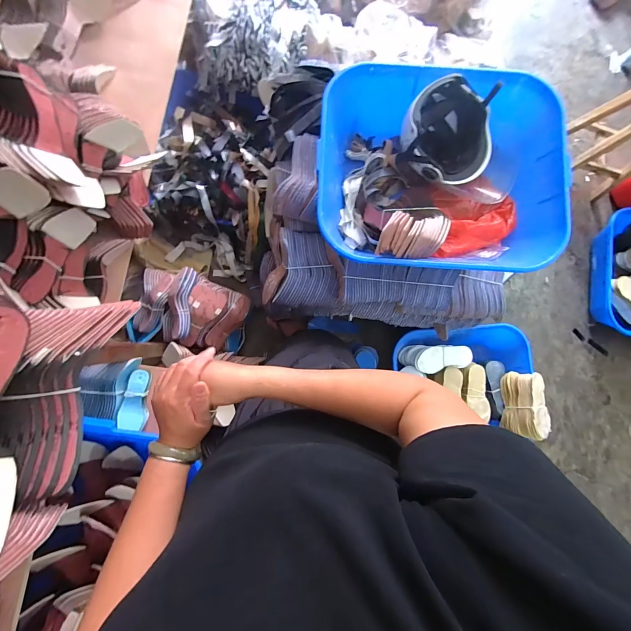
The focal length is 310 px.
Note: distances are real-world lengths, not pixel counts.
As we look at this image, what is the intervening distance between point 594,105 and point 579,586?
7.747ft

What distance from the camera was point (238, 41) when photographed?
113.7cm

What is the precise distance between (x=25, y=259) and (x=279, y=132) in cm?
73.0

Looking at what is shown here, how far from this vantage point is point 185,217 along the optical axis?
115.4 cm

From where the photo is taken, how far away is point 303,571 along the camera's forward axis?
19.2cm

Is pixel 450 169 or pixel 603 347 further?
pixel 603 347

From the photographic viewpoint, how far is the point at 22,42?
0.855 m

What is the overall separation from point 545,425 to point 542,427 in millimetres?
15

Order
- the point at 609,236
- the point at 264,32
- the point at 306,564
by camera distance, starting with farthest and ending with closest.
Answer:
the point at 609,236
the point at 264,32
the point at 306,564

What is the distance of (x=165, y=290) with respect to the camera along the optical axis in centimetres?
105.2

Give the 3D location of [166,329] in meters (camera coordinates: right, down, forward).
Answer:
(-0.509, 0.047, 1.065)

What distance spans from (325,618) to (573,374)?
1850 mm

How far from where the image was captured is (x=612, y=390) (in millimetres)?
1528

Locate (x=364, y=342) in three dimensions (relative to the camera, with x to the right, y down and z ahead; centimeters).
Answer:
(21.0, 11.5, 134.2)

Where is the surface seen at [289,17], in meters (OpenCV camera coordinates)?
(-0.098, -1.111, 1.160)

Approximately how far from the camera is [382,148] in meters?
0.878

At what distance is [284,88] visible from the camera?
0.914 meters

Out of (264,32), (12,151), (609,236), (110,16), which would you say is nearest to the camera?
(12,151)

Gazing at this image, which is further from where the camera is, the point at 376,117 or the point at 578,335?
the point at 578,335

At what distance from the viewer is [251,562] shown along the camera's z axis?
209 millimetres

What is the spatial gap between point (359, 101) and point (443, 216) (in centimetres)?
39.6

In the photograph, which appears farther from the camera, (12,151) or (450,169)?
(450,169)

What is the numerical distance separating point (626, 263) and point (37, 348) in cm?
214.0
